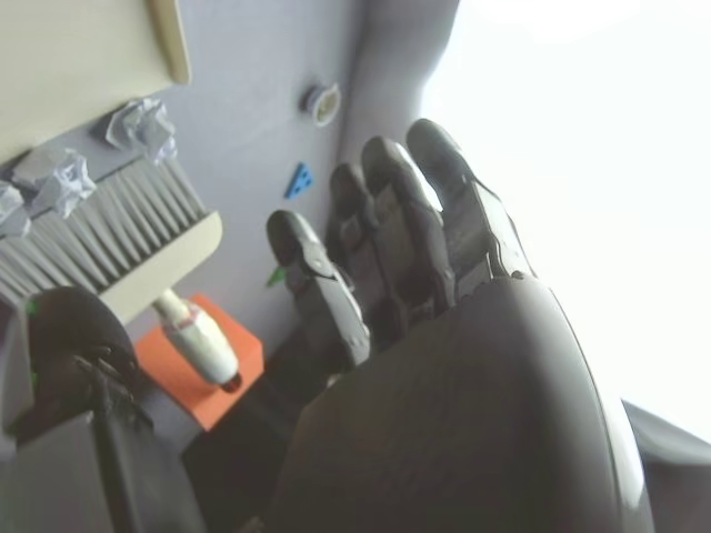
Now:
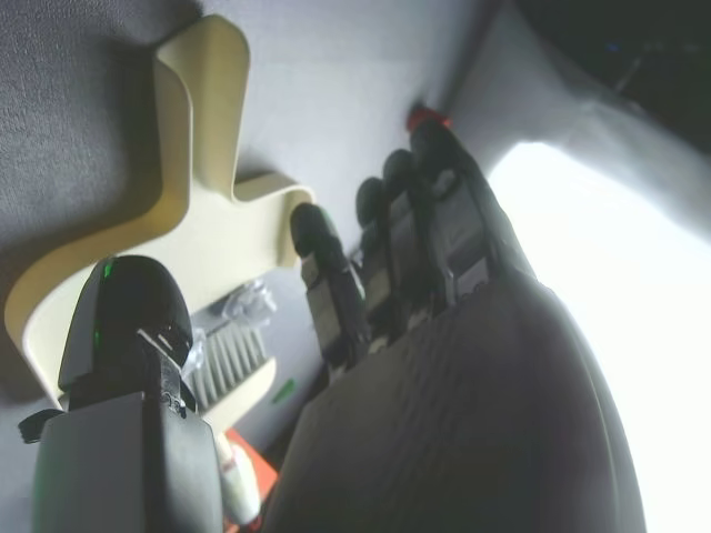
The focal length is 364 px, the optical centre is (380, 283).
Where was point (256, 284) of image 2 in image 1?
[145, 104]
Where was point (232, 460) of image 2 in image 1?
[190, 319]
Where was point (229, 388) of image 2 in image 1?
[163, 241]
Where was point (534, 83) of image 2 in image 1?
out of view
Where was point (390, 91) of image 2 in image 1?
out of view
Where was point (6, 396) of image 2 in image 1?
out of view
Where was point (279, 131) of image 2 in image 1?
out of view
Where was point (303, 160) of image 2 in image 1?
out of view
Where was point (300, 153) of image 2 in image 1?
out of view
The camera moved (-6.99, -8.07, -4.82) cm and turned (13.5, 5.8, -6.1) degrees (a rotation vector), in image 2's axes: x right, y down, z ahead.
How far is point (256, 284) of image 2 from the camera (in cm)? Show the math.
Match in image 1: (145, 104)
Lens distortion: small
With the camera's turn undone = (145, 104) rotated by (-13.5, -5.8, 6.1) degrees = (130, 168)
Shift in x = 130 - 256 = -126 px
Pixels from centre = 130 - 380 = -250 px
Depth = (focal length · move right - pixels from centre · move ahead) / shift = (364 · (-6.99) - (-250) · (-4.82)) / (-126) = (-2544.36 - 1205) / (-126) = -3749.36 / (-126) = 29.8 cm
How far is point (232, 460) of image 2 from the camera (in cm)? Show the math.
Match in image 1: (190, 319)
Lens distortion: small
With the camera's turn undone = (190, 319) rotated by (-13.5, -5.8, 6.1) degrees = (121, 389)
Shift in x = 121 - 232 = -111 px
Pixels from centre = 121 - 380 = -259 px
Depth = (focal length · move right - pixels from centre · move ahead) / shift = (364 · (-6.99) - (-259) · (-4.82)) / (-111) = (-2544.36 - 1248.38) / (-111) = -3792.74 / (-111) = 34.2 cm
